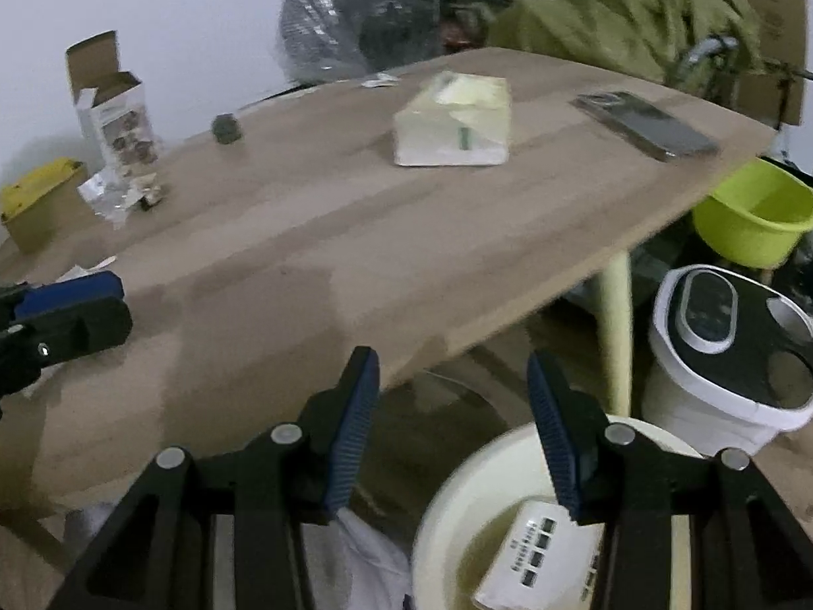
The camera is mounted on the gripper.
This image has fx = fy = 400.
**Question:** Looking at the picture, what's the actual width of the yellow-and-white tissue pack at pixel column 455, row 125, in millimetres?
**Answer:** Around 100 mm across.

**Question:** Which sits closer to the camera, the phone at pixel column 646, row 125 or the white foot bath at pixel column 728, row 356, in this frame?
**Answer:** Closer: the phone

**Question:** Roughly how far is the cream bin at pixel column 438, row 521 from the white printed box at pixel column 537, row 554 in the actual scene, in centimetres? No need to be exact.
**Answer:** About 14 cm, straight-line.

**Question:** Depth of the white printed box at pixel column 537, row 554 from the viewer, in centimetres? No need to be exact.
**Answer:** Around 29 cm.

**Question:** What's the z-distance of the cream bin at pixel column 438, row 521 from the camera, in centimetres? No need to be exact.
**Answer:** Roughly 23 cm from the viewpoint.

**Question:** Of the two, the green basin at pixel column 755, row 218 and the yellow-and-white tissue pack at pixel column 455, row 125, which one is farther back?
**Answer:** The green basin is deeper.

